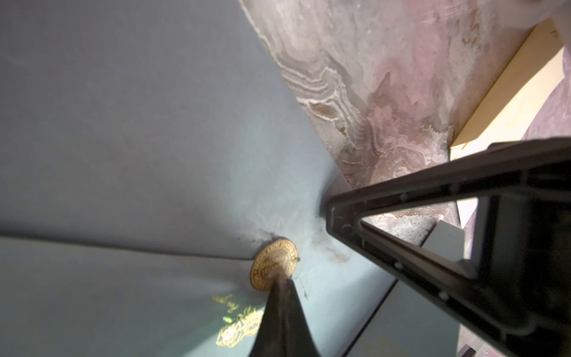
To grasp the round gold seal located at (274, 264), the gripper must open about 0.025 m.
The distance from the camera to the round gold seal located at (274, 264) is 0.092 m.
